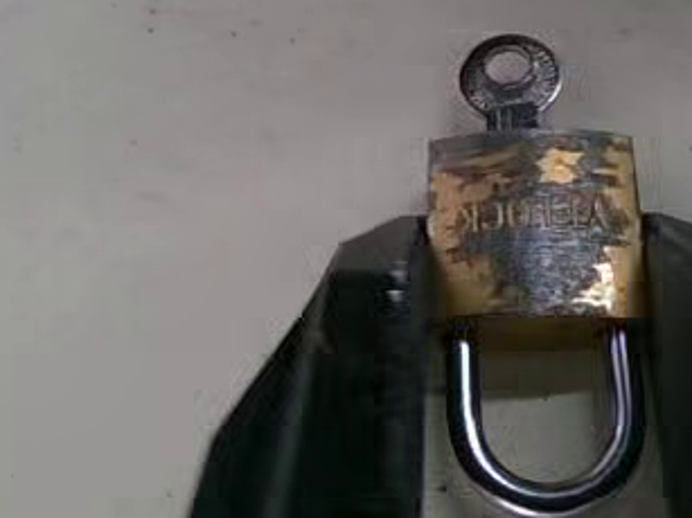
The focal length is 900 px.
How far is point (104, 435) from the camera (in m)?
0.092
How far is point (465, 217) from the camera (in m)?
0.093
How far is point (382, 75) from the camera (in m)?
0.110
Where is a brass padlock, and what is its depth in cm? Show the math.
Location: (533, 224)
Endpoints: (519, 36), (556, 514)
Size in pixels = √((556 − 519)² + (514 − 36)²) = 479 px
Real size ≈ 5.2 cm
Depth = focal length × real size / size in pixels = 900 × 5.2 / 479 = 9.8 cm
